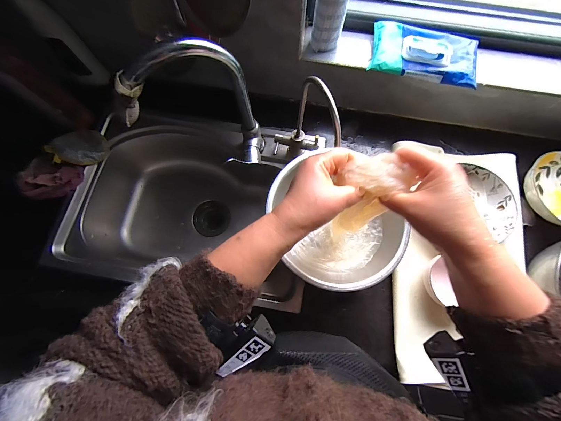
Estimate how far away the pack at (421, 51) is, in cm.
50.9
